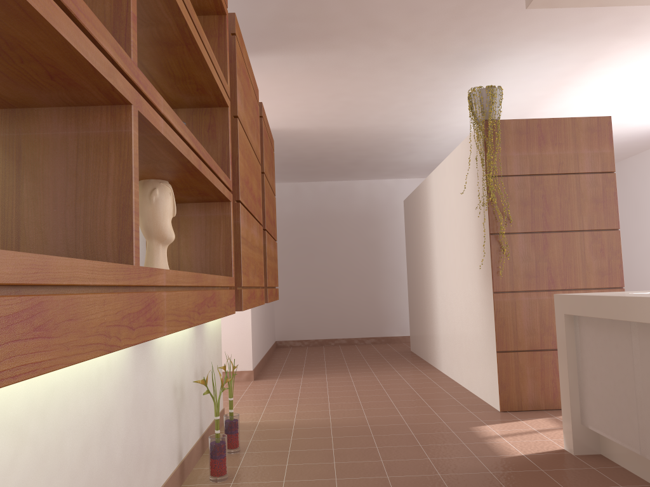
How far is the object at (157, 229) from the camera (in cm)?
156.6
